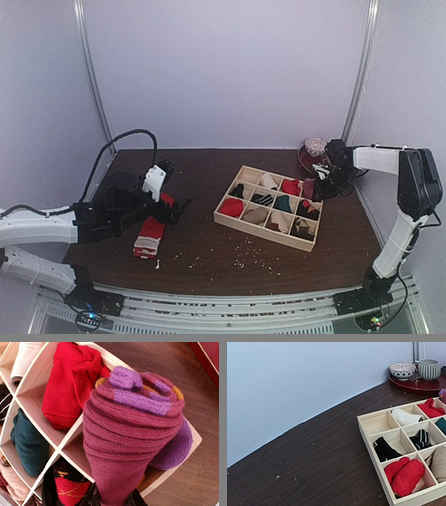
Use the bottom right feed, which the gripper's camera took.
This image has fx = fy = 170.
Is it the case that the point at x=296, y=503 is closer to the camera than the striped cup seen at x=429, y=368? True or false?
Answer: True.
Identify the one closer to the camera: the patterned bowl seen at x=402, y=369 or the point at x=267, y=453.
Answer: The point at x=267, y=453.
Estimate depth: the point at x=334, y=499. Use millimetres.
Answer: 336 millimetres.
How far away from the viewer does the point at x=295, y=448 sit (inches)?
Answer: 19.8 inches.
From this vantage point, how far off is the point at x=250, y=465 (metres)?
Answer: 0.488 metres.
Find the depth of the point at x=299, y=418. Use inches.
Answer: 24.0 inches.
